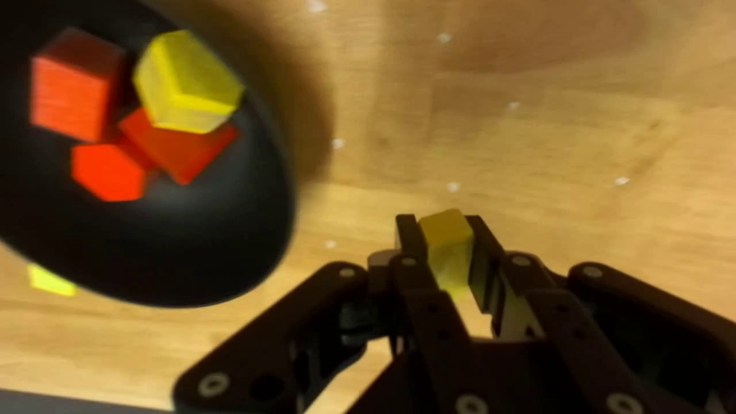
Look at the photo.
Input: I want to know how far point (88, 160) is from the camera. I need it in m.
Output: 0.22 metres
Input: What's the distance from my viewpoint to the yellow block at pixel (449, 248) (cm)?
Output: 15 centimetres
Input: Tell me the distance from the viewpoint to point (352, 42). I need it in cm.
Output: 21 centimetres
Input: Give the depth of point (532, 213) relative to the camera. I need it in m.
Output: 0.26 metres
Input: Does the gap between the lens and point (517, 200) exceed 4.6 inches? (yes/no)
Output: yes
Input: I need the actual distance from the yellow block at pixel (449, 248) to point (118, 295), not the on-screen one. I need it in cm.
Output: 19 centimetres
